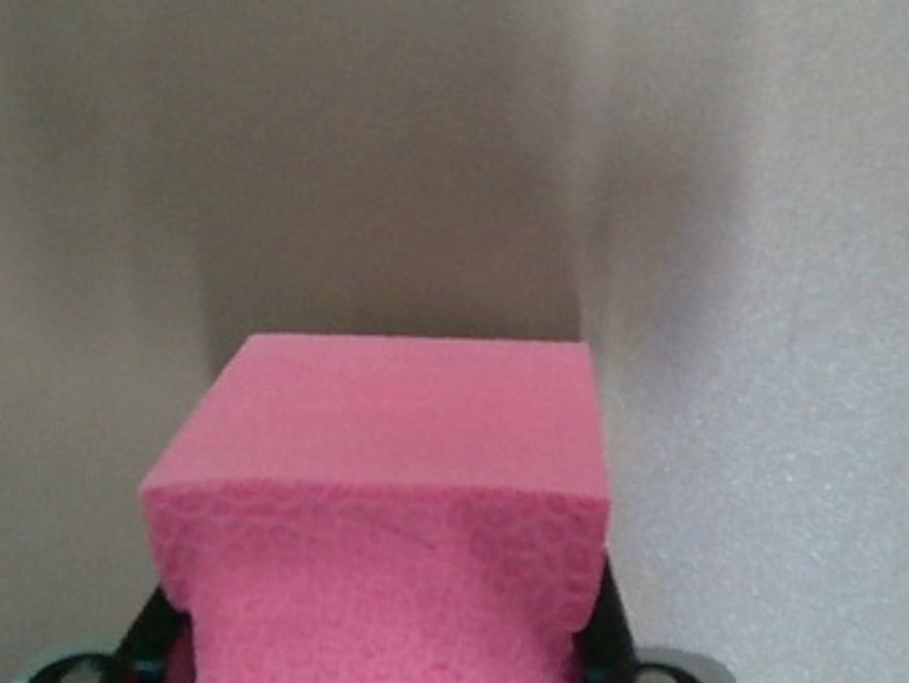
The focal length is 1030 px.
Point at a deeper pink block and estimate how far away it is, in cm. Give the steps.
Position in the image: (378, 508)
Edges: (176, 600), (591, 600)
Size in the image = 591 - 176 = 415 px
Real size ≈ 5.4 cm
Depth = focal length · real size / size in the image = 1030 · 5.4 / 415 = 13.4 cm
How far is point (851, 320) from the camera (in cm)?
17.7
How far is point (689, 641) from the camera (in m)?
0.194
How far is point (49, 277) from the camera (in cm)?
19.9
